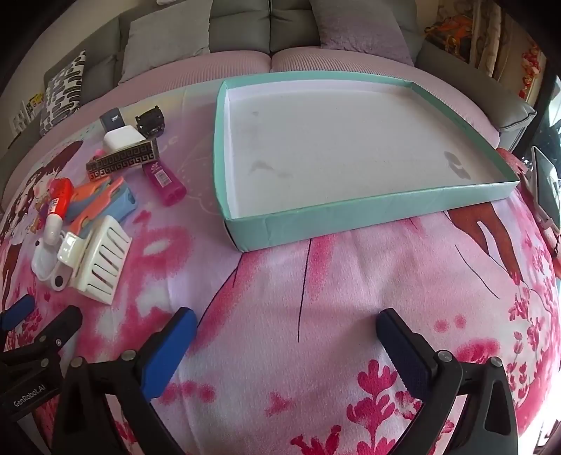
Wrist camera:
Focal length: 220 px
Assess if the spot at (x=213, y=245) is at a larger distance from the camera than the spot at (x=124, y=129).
no
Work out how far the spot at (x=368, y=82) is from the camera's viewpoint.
227 millimetres
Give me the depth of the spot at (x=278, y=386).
87 millimetres
